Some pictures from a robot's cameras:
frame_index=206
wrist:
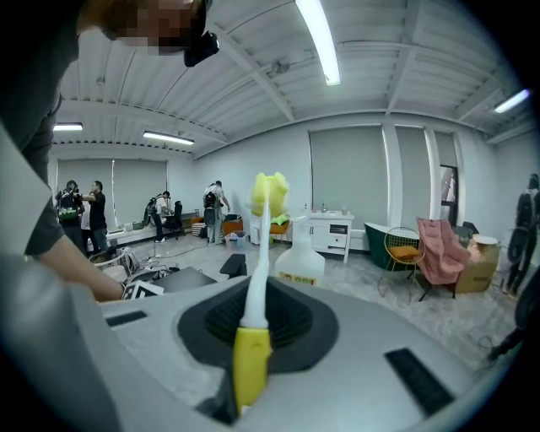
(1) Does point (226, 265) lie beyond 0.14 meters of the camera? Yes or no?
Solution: yes
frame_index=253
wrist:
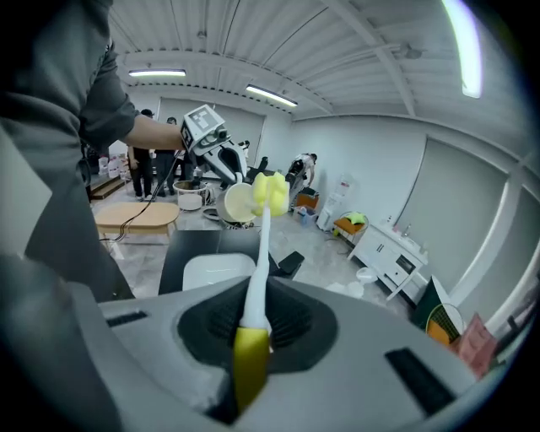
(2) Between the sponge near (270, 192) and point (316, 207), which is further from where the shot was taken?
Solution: point (316, 207)
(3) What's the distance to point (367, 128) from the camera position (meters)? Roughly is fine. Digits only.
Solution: 1.8
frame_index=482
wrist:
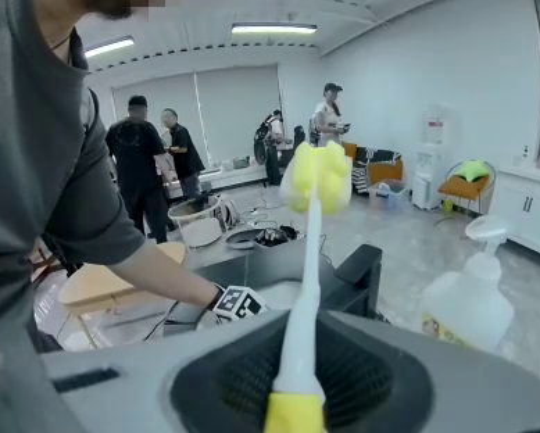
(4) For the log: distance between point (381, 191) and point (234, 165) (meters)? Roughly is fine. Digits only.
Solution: 3.2
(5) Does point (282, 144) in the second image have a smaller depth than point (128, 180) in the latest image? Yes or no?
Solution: no
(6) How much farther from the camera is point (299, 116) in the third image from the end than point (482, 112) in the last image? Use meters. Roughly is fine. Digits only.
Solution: 0.8
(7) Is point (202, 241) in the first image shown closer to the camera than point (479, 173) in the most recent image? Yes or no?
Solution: no
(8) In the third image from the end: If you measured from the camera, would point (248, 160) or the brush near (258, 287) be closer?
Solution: brush near (258, 287)
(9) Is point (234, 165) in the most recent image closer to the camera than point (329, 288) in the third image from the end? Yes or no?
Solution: no
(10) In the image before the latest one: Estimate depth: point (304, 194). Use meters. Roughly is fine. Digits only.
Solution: 3.1
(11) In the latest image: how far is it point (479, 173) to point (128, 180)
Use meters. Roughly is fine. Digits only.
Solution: 3.5
